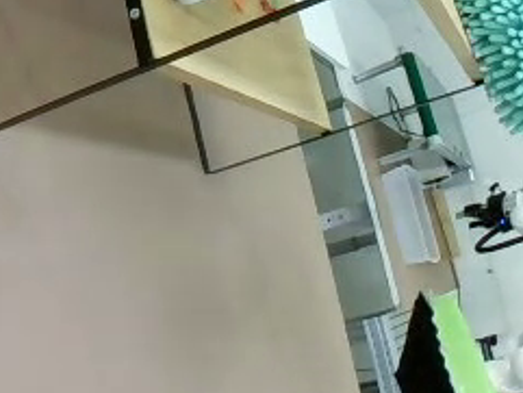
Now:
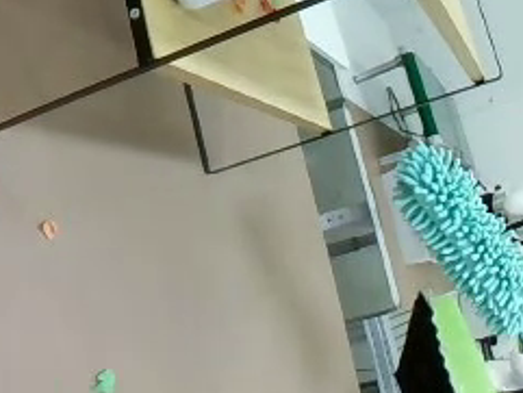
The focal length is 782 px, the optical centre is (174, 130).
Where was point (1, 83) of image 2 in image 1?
[0, 84]
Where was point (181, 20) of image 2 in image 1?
[180, 19]
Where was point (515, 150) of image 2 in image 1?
[515, 150]
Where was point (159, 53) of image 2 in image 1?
[159, 53]
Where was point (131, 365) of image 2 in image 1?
[131, 367]
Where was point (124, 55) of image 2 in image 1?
[124, 55]
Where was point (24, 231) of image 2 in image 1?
[24, 232]
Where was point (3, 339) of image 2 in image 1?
[2, 341]
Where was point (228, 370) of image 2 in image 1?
[228, 371]
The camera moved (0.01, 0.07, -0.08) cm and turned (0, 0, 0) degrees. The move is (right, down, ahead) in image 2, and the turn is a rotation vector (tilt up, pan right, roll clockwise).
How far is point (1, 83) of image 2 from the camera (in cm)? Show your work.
In image 1: (0, 84)
Lens distortion: small
With the camera's turn undone = (0, 84) rotated by (0, 0, 0) degrees = (0, 84)
Disparity in x = 0 − 1 = -1 px, too small to triangulate
Depth by eye ≈ 61.1 cm
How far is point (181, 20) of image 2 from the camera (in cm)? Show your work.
In image 1: (180, 19)
Lens distortion: small
With the camera's turn undone = (180, 19) rotated by (0, 0, 0) degrees = (180, 19)
Disparity in x = 180 − 181 = -1 px, too small to triangulate
Depth by eye ≈ 55.2 cm
